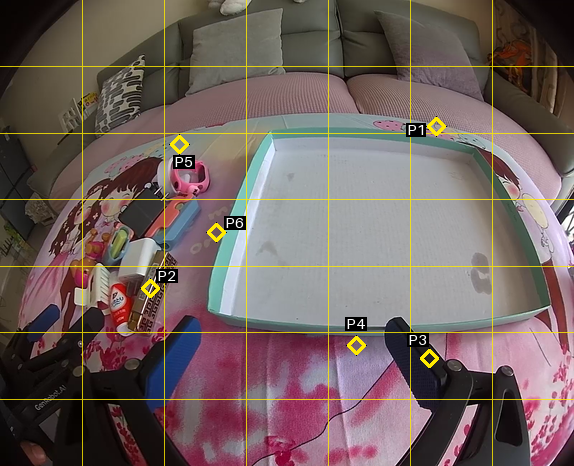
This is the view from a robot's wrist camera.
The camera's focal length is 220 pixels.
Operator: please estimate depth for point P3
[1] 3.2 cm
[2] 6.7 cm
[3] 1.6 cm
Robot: [2] 6.7 cm
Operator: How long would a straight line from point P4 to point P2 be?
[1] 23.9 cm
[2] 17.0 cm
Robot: [2] 17.0 cm
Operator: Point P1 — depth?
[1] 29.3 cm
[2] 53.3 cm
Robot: [1] 29.3 cm
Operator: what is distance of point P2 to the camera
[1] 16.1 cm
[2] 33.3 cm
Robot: [1] 16.1 cm
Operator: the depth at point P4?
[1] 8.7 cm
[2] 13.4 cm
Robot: [2] 13.4 cm
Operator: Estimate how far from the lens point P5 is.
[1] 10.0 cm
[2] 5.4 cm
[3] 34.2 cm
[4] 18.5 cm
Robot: [3] 34.2 cm
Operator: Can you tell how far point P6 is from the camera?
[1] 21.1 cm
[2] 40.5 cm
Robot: [1] 21.1 cm
